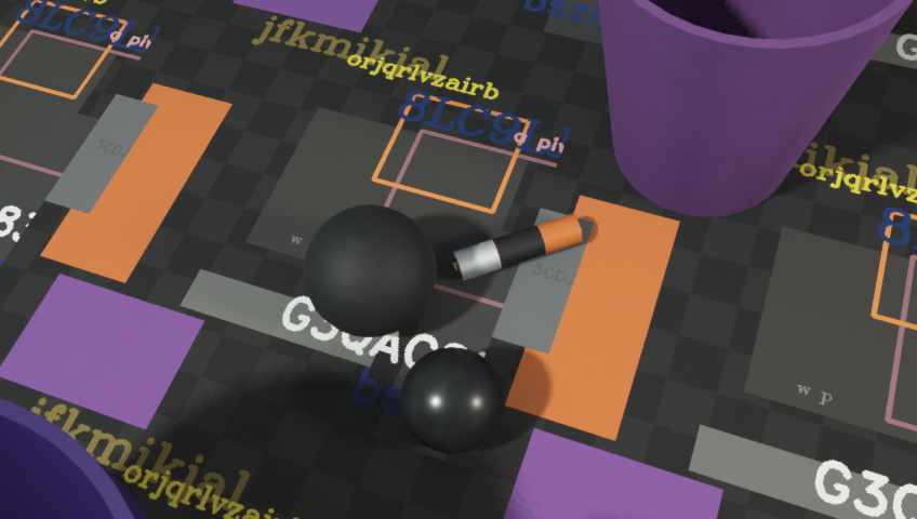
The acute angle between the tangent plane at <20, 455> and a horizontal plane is 83 degrees.
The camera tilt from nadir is 30 degrees.
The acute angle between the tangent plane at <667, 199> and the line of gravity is 8 degrees.
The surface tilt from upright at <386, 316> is 15 degrees.
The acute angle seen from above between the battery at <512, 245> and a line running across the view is 18 degrees.
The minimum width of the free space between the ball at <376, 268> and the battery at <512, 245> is 0.009 m.
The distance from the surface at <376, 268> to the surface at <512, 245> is 0.056 m.
